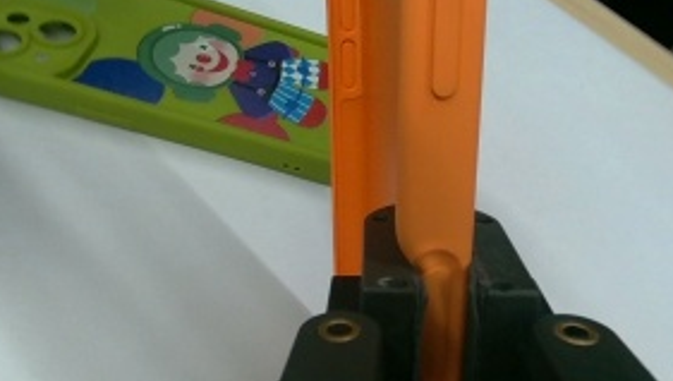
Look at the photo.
closer to camera (the surface at [652, 168] vs the surface at [235, 200])	surface at [235, 200]
the surface at [8, 209] z-depth (millimetres)	170
excess range of the surface at [94, 367] relative to the surface at [341, 327] (millimetres)	77
depth order the orange phone case located at [413, 101] vs the surface at [238, 168] - farther	surface at [238, 168]
